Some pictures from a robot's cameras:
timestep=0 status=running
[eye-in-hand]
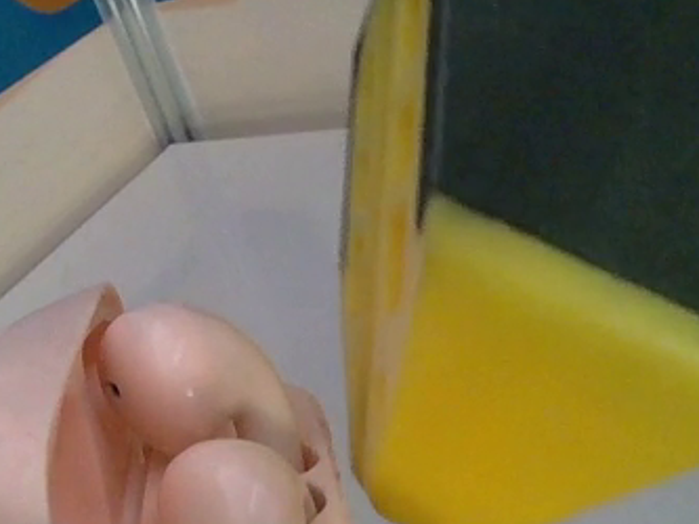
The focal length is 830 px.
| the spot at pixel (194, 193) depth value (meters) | 0.718 |
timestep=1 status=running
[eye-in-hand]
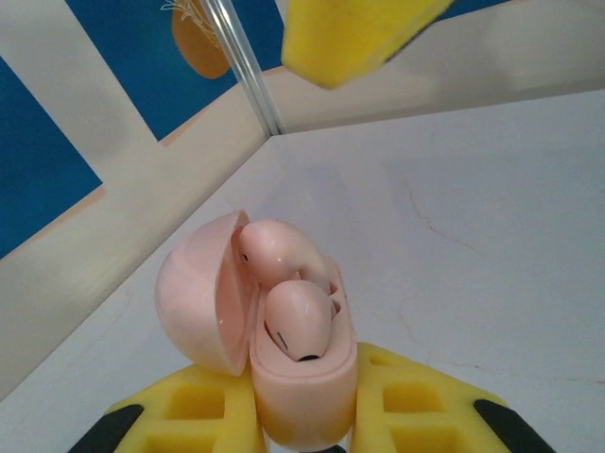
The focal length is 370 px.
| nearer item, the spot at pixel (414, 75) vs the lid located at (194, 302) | lid located at (194, 302) |
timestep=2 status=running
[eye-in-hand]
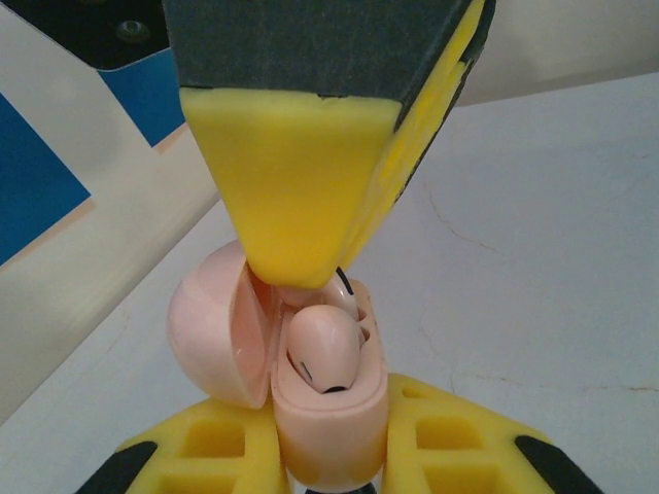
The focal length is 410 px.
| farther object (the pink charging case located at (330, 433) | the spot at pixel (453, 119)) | spot at pixel (453, 119) |
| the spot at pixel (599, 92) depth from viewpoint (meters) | 0.493 |
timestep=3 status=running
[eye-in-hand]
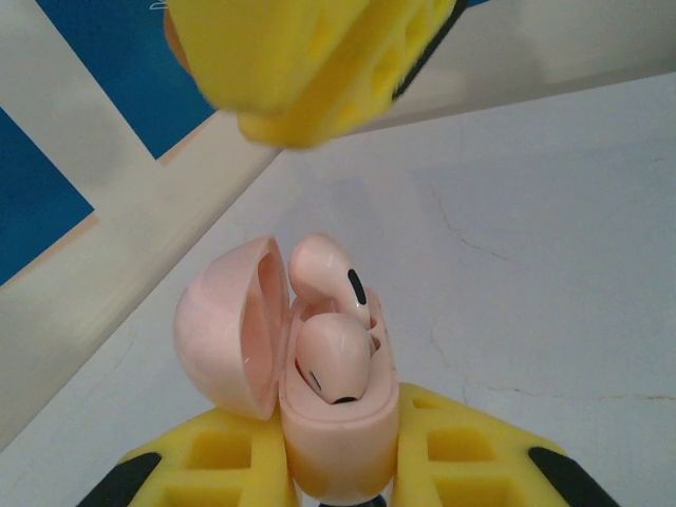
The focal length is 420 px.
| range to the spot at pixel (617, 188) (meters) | 0.376 |
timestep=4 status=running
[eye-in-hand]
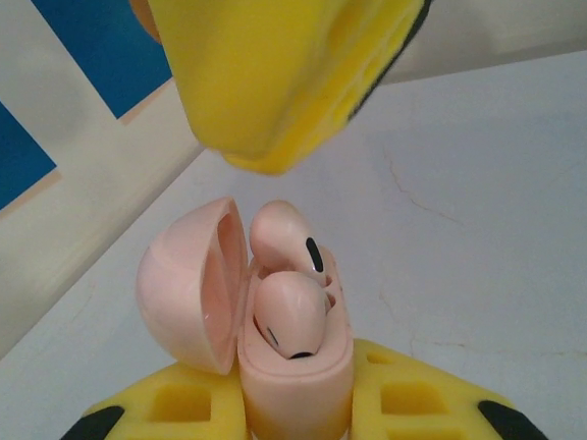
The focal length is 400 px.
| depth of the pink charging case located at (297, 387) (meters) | 0.061 |
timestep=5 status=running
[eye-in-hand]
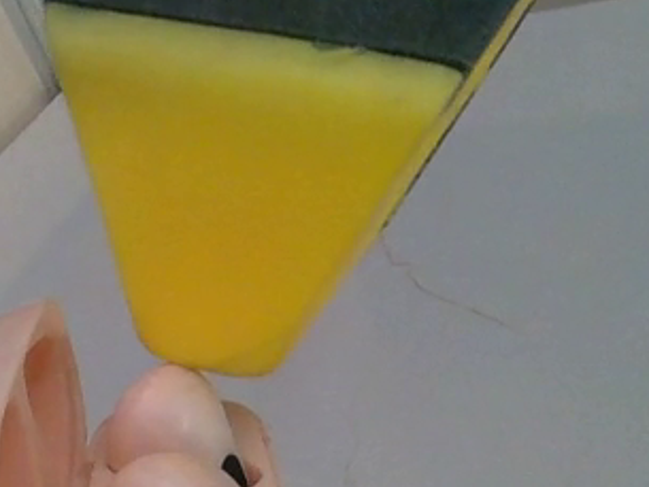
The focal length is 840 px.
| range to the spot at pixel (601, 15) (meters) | 0.591 |
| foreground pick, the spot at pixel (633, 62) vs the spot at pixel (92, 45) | spot at pixel (92, 45) |
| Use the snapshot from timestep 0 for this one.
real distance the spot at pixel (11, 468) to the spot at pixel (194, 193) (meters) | 0.667 |
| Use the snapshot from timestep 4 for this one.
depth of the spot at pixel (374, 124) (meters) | 0.564 |
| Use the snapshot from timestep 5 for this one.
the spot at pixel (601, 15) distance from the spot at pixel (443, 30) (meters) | 0.564 |
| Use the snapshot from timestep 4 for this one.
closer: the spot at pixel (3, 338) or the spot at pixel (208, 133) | spot at pixel (208, 133) |
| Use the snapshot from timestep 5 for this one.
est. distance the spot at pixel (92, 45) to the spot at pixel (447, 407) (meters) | 0.305 |
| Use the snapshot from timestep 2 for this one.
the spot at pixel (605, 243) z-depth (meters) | 0.324 |
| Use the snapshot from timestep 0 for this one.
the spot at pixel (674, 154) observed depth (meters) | 0.064 |
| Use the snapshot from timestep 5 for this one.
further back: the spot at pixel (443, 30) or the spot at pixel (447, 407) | spot at pixel (447, 407) |
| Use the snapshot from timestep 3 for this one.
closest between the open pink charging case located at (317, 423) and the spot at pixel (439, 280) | open pink charging case located at (317, 423) |
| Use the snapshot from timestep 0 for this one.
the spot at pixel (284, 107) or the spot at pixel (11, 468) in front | spot at pixel (11, 468) |
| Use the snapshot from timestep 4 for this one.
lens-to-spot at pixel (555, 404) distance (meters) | 0.230 |
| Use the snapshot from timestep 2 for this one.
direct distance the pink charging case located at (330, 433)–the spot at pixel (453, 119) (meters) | 0.592 |
